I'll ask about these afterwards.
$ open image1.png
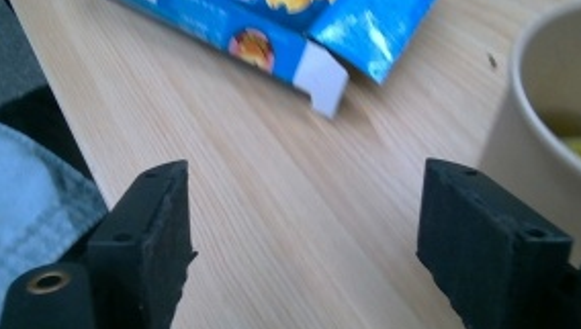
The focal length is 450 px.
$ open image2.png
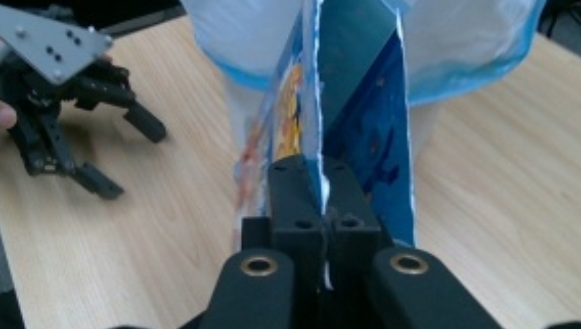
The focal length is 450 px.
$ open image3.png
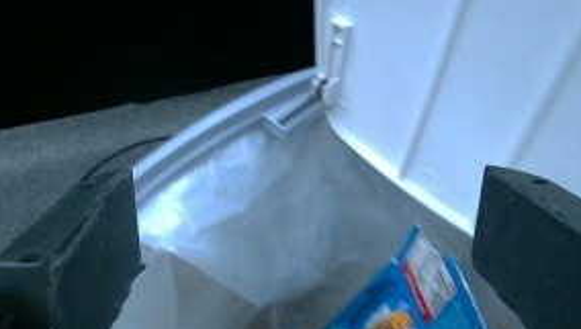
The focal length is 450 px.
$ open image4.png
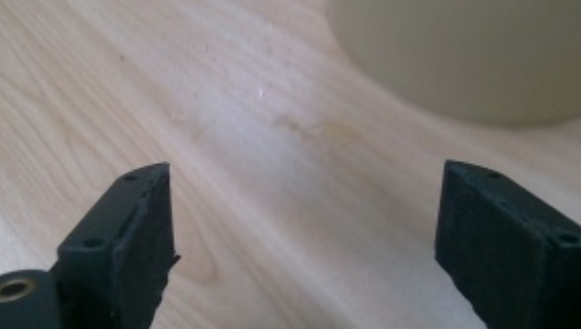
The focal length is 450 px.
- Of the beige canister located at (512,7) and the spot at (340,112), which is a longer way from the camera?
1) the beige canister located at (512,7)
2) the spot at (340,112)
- 2
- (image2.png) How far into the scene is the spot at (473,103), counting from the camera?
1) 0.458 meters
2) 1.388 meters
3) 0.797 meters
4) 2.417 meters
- 1
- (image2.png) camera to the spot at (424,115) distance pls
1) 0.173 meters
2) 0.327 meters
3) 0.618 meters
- 2
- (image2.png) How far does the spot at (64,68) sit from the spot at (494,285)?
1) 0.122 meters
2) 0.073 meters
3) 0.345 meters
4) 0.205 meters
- 3
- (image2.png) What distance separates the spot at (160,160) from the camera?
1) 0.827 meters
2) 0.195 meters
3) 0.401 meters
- 3
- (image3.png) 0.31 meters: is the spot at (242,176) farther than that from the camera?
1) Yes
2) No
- 2
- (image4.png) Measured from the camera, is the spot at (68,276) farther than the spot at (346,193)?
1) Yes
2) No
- 2
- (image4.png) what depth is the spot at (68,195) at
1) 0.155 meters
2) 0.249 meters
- 1
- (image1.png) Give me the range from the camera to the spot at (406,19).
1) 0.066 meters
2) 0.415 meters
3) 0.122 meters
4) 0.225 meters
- 4
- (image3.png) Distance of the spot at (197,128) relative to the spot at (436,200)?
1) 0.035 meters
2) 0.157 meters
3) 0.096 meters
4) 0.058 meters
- 3
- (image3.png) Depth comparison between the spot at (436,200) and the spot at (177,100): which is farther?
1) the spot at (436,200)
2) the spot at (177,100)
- 2
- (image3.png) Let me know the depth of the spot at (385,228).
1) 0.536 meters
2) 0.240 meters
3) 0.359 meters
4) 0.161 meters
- 2
